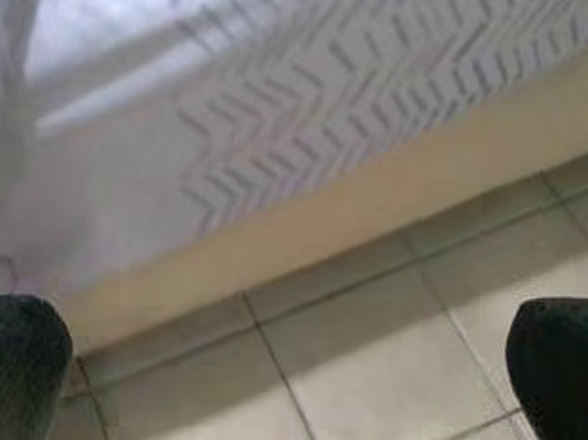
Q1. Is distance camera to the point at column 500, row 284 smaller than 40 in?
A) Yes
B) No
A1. A

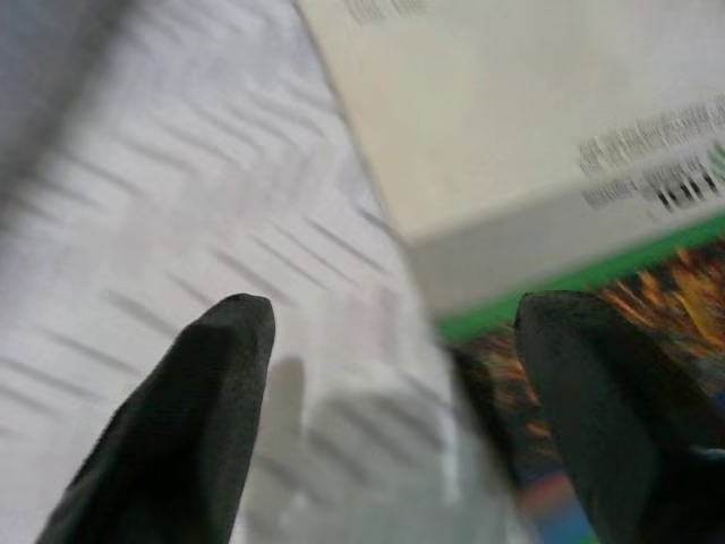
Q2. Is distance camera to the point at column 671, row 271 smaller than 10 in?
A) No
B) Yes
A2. B

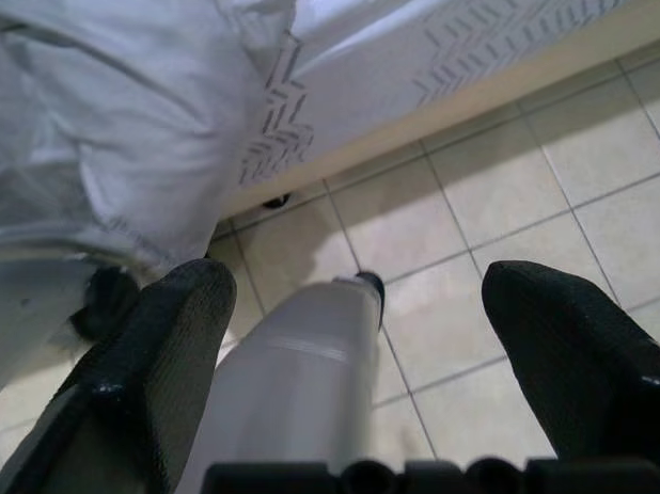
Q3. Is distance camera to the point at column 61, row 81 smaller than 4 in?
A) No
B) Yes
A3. A

